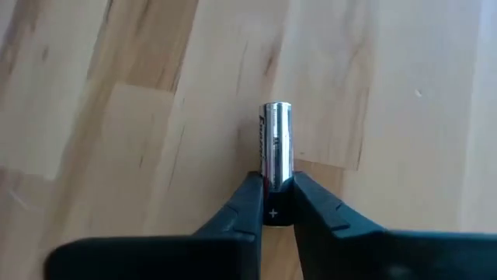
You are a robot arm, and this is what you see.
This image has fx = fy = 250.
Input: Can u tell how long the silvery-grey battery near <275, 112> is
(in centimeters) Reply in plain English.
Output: The longest visible dimension of the silvery-grey battery near <275, 112> is 3.2cm.
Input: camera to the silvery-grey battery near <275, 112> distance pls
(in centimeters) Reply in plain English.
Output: The silvery-grey battery near <275, 112> has a depth from the camera of 9.1cm.
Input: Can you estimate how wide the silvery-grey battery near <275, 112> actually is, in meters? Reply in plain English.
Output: The silvery-grey battery near <275, 112> measures 0.011m across.
